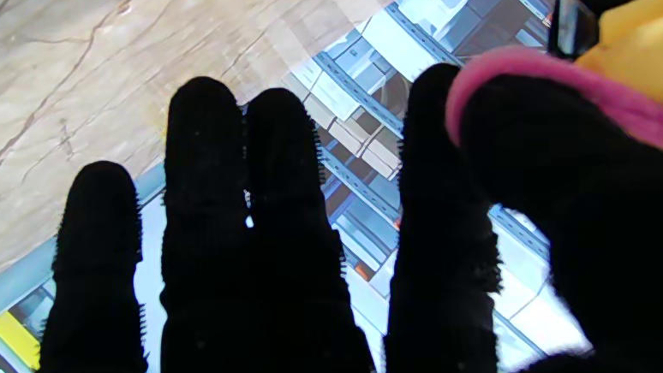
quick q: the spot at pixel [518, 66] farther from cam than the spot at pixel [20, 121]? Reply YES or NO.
NO.
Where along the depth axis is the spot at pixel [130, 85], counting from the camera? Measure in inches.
10.2in from the camera.
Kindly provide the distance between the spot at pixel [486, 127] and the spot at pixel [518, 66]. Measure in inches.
Roughly 0.6in.
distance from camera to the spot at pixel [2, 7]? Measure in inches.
5.4in.
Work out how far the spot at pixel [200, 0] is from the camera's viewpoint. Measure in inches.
Maybe 9.1in.
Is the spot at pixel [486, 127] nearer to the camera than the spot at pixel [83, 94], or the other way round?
The spot at pixel [486, 127] sits closer.
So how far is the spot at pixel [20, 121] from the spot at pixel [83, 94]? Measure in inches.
roughly 1.3in
